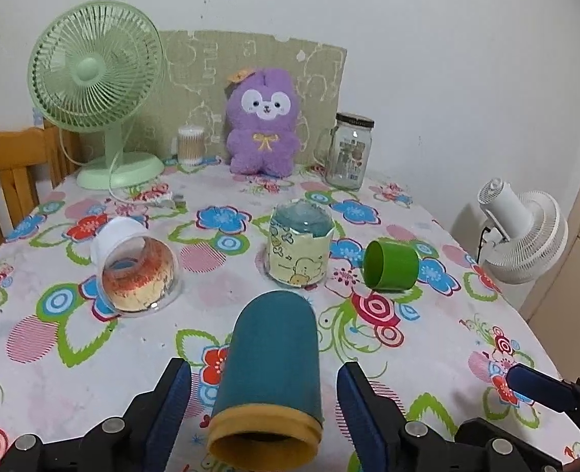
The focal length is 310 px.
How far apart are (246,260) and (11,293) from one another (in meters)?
0.274

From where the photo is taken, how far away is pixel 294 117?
23.16 inches

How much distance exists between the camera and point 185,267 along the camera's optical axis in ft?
1.047

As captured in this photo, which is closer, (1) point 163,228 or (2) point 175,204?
(1) point 163,228

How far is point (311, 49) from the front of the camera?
58.9 cm

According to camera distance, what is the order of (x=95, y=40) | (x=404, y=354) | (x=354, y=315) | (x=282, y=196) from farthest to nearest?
(x=282, y=196) → (x=95, y=40) → (x=354, y=315) → (x=404, y=354)

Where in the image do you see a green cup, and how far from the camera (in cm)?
[389,265], 31.0 cm

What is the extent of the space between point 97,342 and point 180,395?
0.572ft

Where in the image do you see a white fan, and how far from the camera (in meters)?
[519, 232], 0.670 meters

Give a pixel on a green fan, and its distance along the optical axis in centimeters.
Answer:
[95,79], 35.1 centimeters

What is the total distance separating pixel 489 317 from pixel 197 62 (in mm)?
671

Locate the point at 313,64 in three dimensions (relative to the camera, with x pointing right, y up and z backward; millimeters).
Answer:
(57, 373, -606)

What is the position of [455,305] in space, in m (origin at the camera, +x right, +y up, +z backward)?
(0.201, -0.076, -0.335)

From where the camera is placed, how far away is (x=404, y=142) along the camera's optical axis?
0.730 metres

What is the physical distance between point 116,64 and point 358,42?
0.492 metres

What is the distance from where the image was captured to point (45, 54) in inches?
12.01

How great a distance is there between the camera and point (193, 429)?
0.170 m

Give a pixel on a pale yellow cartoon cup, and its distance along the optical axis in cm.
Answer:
(299,245), 28.8 cm

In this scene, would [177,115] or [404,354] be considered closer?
[404,354]

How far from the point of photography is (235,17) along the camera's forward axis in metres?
0.525

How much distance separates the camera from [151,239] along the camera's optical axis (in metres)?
0.246

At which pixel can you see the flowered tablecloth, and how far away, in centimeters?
[136, 351], 21.6 centimeters
